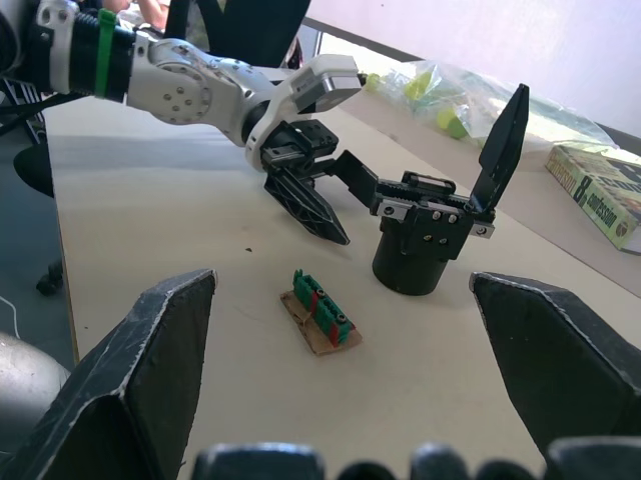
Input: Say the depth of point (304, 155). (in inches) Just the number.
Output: 11.8
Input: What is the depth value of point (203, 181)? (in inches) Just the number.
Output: 13.0
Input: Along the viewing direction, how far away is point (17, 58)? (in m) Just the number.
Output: 0.253
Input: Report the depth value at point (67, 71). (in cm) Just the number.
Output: 27.1
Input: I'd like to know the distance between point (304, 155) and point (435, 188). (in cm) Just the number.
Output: 10.5
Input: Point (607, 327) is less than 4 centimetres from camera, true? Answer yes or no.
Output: No.
